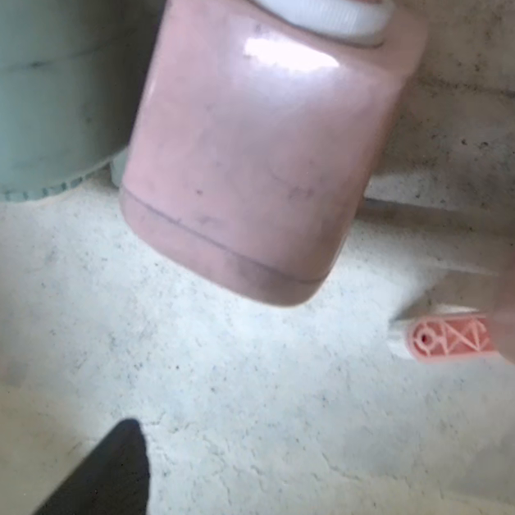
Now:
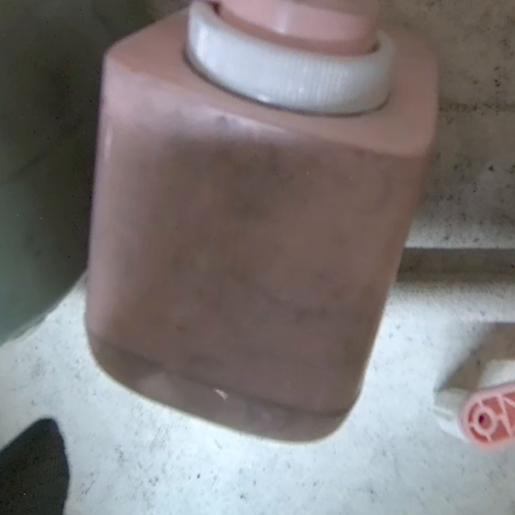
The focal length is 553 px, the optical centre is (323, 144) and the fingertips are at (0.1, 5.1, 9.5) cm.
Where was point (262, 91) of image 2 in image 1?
[289, 14]
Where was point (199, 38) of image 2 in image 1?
out of view
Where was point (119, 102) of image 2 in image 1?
[181, 4]
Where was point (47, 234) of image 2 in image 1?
[98, 106]
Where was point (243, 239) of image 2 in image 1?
[258, 126]
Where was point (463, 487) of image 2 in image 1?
[402, 405]
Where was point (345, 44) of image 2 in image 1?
out of view
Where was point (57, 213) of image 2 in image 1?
[107, 93]
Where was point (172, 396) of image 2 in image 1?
[181, 249]
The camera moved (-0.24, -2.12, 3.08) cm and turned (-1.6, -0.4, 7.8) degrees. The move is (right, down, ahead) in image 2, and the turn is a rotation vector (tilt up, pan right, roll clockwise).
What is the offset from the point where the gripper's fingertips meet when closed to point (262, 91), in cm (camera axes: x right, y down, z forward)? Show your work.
In image 1: (289, 14)
Lens distortion: small, but non-square pixels can throw off triangulation
Estimated depth ≈ 8.3 cm
Right of the camera = (x - centre x) · depth / focal length = (262 - 323) · 8.3 / 553 = -0.9 cm
Down from the camera = (y - centre y) · depth / focal length = (91 - 144) · 8.3 / 553 = -0.8 cm
From the fingertips = (right, down, depth) - fingertips = (-0.9, -0.8, 8.3) - (0.1, 5.1, 9.5) = (-1.0, -5.9, -1.2) cm
Would the fingertips close on that exact spot? no
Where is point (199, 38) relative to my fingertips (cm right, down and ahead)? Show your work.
In image 1: out of view, so can't triangulate
Estimated depth ≈ 8.5 cm
Right of the camera = (x - centre x) · depth / focal length = (199 - 323) · 8.5 / 553 = -1.9 cm
Down from the camera = (y - centre y) · depth / focal length = (38 - 144) · 8.5 / 553 = -1.6 cm
From the fingertips = (right, down, depth) - fingertips = (-1.9, -1.6, 8.5) - (0.1, 5.1, 9.5) = (-2.0, -6.7, -1.0) cm
Would the fingertips close on that exact spot? no
